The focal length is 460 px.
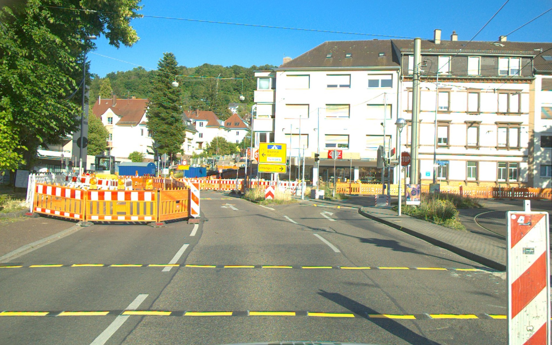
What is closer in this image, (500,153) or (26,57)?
(26,57)

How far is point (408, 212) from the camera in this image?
1930 cm

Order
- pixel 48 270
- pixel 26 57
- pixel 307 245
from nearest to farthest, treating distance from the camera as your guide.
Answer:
pixel 48 270
pixel 307 245
pixel 26 57

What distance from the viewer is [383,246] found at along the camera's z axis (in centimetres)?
1048

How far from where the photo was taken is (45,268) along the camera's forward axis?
7.59 meters

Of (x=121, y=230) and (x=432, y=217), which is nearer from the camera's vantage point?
(x=121, y=230)

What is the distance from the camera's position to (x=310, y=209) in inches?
878

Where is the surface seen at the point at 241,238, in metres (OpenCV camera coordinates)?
(-0.96, 1.62, 11.54)

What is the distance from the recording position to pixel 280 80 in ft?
161

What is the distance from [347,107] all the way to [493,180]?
52.7 feet

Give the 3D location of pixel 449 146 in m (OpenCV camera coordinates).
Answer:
(16.96, -2.25, 46.58)

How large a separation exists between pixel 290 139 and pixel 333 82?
708 centimetres

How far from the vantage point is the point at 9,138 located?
1598 centimetres

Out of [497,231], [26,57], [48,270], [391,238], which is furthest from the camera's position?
[26,57]

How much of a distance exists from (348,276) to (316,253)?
6.69 feet

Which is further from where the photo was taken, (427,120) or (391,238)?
(427,120)

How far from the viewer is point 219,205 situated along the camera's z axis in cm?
2421

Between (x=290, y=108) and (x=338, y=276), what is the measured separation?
42.5 m

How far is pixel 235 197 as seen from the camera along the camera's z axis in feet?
103

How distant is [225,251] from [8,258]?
412cm

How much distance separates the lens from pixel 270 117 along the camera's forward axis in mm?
50200

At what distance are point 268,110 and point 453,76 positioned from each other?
19.1m

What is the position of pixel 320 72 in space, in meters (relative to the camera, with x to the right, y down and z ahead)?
(4.23, -9.66, 48.34)
